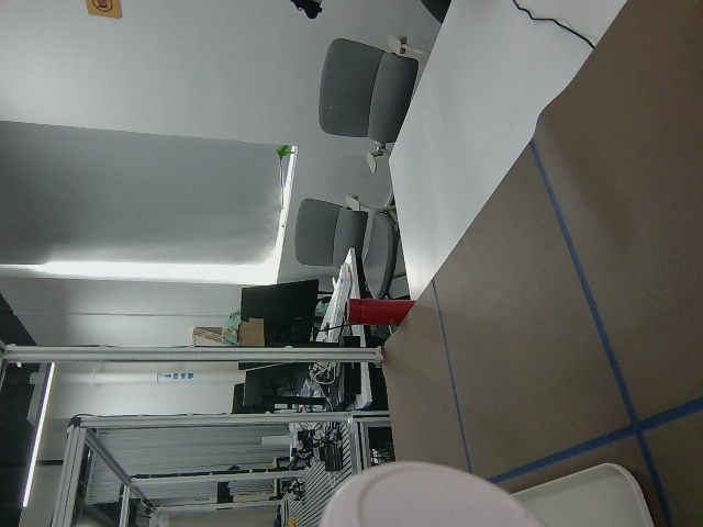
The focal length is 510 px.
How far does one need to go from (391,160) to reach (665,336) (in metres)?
1.303

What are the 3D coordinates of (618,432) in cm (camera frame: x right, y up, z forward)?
(28.1, -18.0, 53.4)

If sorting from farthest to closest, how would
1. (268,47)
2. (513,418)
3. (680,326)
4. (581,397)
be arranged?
(268,47)
(513,418)
(581,397)
(680,326)

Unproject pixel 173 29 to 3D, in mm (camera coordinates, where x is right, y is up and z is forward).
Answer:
(-903, 1170, 2548)

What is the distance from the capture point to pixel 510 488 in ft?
2.414

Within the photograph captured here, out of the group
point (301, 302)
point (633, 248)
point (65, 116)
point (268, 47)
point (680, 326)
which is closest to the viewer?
point (680, 326)

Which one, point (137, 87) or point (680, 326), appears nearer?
point (680, 326)

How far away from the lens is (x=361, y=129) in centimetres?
251.0

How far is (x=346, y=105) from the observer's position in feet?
7.963

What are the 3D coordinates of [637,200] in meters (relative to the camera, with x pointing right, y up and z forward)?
(0.293, 0.063, 0.522)

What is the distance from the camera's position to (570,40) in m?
0.805

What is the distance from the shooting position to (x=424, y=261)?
1.382 meters

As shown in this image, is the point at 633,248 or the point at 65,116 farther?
the point at 65,116

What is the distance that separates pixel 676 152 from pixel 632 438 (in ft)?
0.944

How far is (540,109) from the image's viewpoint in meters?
0.874

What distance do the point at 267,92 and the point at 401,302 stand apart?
206.5 cm

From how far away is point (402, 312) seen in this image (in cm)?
124.9

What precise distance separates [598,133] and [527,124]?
34.9 cm

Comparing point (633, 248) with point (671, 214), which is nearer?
point (671, 214)

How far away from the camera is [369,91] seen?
240.2 cm

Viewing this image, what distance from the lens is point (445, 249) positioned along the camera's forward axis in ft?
4.084

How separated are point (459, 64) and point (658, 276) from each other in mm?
863

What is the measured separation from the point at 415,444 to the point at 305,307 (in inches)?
44.62
